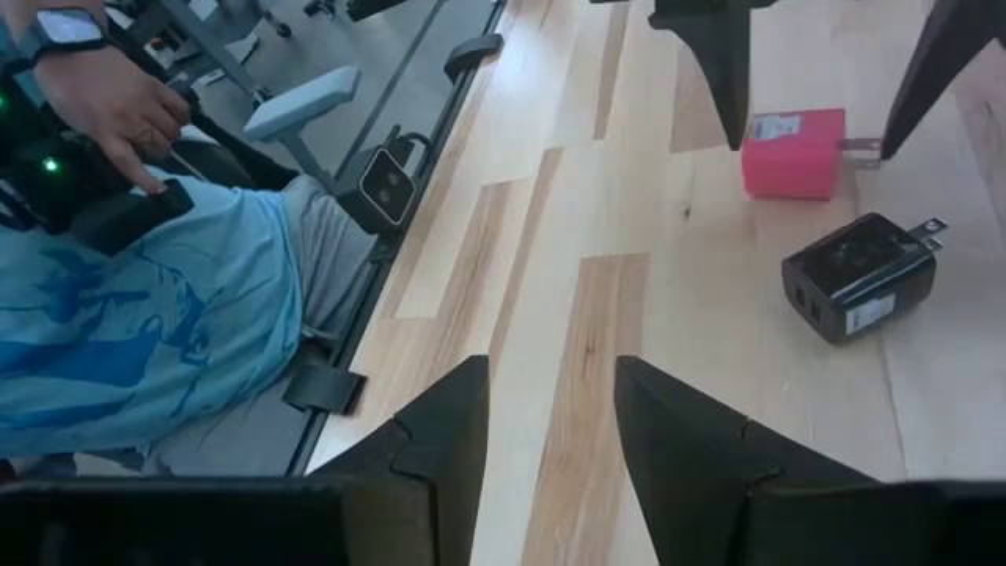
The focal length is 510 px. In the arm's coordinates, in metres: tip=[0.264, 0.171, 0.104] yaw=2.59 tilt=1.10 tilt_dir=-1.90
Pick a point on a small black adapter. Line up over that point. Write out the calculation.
Small black adapter: pixel (857, 277)
Going straight down, the gripper lands at: (662, 522)
Error right in the image ≈ 0.089 m
Error up in the image ≈ 0.064 m
Image right, in the arm's axes = (cos(yaw), sin(yaw)) = (cos(2.59), sin(2.59)) = (-0.852, 0.524)
Image up, in the arm's axes = (-sin(yaw), cos(yaw)) = (-0.524, -0.852)
Move = error right × image right + error up × image up = 0.089 × (-0.852, 0.524) + 0.064 × (-0.524, -0.852) = (-0.109, -0.008) m
Target = tip + move = (0.264, 0.171) + (-0.109, -0.008) = (0.155, 0.163) m
Length of the move = √((-0.109)² + (-0.008)²) = 0.109 m
Lined up already (within 0.02 m)? 0.109 ≥ 0.02, so no
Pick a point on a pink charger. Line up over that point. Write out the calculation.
Pink charger: pixel (794, 147)
Going straight down, the gripper lands at: (662, 522)
Error right in the image ≈ 0.094 m
Error up in the image ≈ 0.141 m
Image right, in the arm's axes = (cos(yaw), sin(yaw)) = (cos(2.59), sin(2.59)) = (-0.852, 0.524)
Image up, in the arm's axes = (-sin(yaw), cos(yaw)) = (-0.524, -0.852)
Move = error right × image right + error up × image up = 0.094 × (-0.852, 0.524) + 0.141 × (-0.524, -0.852) = (-0.154, -0.071) m
Target = tip + move = (0.264, 0.171) + (-0.154, -0.071) = (0.110, 0.100) m
Length of the move = √((-0.154)² + (-0.071)²) = 0.170 m
Lined up already (within 0.02 m)? 0.170 ≥ 0.02, so no
